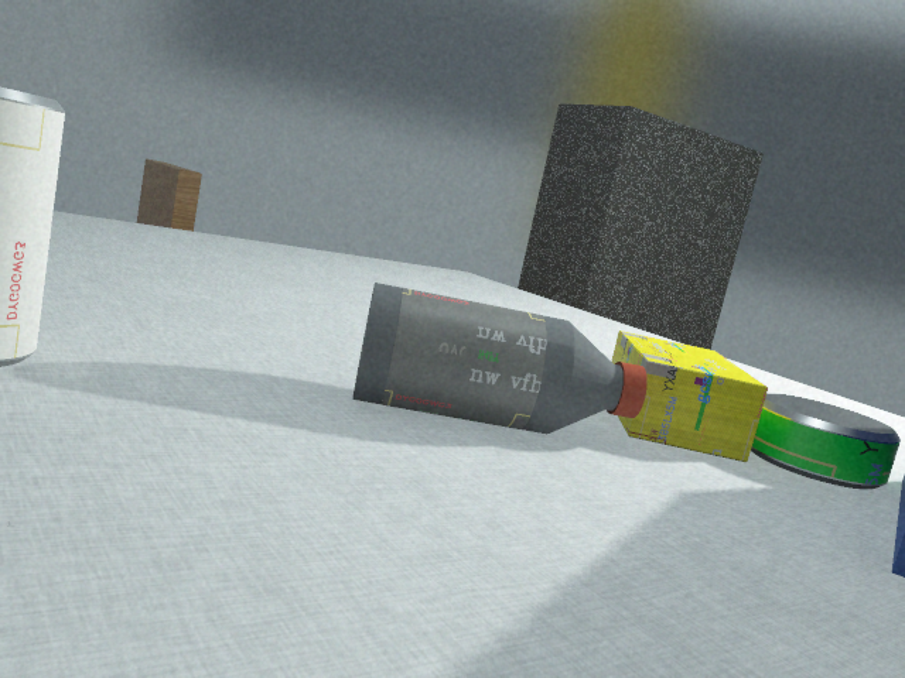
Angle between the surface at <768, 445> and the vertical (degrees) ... 0 degrees
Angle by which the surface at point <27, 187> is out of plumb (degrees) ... 0 degrees
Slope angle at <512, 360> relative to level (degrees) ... 72 degrees
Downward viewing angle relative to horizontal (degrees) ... 10 degrees
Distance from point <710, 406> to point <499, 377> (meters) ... 0.144 metres
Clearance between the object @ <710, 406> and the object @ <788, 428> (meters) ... 0.008 metres
